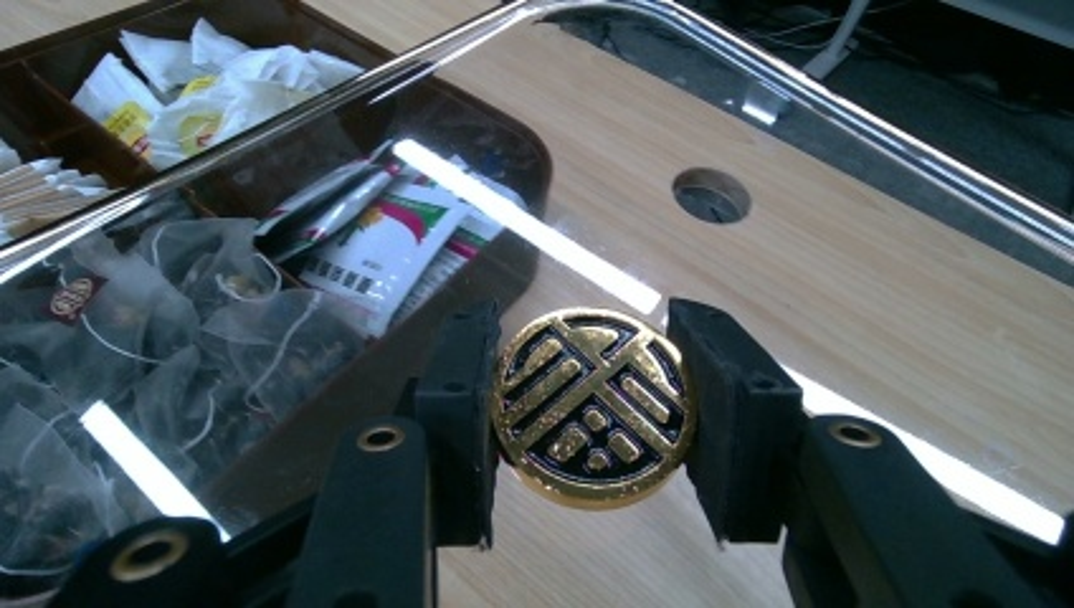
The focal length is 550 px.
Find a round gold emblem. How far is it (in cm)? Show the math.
Location: (593, 416)
Edges: (565, 309), (616, 505)
Size in the image = √((616 - 565)² + (505 - 309)²) = 203 px
Real size ≈ 3.2 cm
Distance = focal length · real size / size in the image = 550 · 3.2 / 203 = 8.7 cm
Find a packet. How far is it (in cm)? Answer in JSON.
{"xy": [368, 267], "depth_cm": 23.4}
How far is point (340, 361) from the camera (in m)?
0.197
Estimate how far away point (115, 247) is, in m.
0.214
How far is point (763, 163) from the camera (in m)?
0.366
